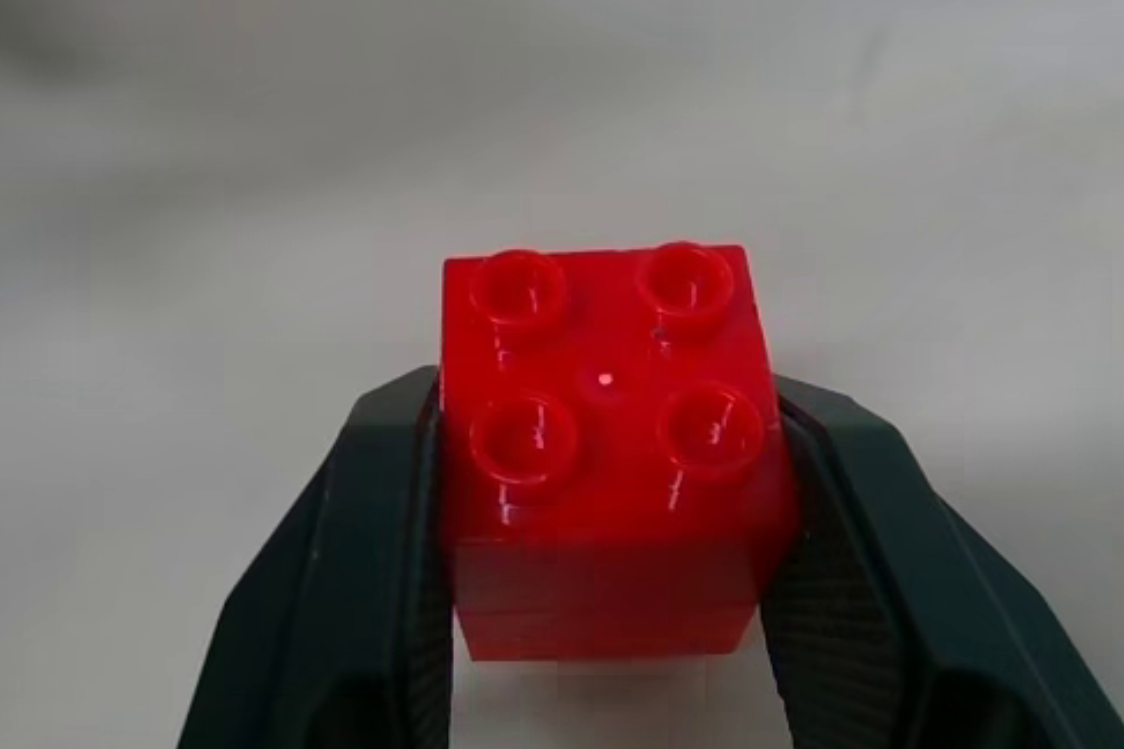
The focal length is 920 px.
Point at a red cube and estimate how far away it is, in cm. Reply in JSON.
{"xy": [604, 445], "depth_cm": 7.7}
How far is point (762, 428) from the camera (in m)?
0.07
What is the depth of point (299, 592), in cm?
6.3
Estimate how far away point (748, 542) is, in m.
0.07
